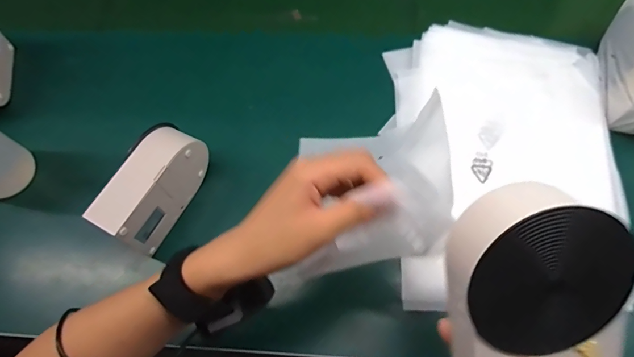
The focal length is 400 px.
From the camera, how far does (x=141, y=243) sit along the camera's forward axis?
0.436m

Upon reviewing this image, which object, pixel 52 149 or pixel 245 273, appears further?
pixel 52 149

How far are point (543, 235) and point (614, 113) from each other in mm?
374

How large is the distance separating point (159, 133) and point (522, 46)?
491 millimetres

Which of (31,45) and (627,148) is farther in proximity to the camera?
(31,45)

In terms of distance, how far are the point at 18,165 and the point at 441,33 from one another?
568mm

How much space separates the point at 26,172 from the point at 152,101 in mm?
176

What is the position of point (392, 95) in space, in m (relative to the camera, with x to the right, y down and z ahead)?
(0.102, -0.112, 0.543)

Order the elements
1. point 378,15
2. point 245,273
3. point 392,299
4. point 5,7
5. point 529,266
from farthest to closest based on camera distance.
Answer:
point 5,7 → point 378,15 → point 392,299 → point 245,273 → point 529,266

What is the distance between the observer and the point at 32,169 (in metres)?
0.505

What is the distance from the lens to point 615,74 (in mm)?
497

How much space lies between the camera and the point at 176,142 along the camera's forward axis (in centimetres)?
43.4

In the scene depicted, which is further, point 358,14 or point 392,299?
point 358,14

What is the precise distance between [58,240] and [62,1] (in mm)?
586

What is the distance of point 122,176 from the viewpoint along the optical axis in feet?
1.335

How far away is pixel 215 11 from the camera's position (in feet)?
2.314

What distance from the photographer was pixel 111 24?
652 millimetres

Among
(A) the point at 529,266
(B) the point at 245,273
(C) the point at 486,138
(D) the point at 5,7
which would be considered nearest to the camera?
(A) the point at 529,266

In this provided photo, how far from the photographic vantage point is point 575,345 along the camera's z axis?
24.9 cm

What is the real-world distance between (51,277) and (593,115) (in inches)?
29.06

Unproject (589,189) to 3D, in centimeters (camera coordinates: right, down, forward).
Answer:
(30.8, 1.3, 45.5)

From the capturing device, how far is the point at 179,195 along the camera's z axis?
46.7 cm

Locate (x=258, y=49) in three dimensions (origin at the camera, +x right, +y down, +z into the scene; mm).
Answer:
(-84, -185, 577)
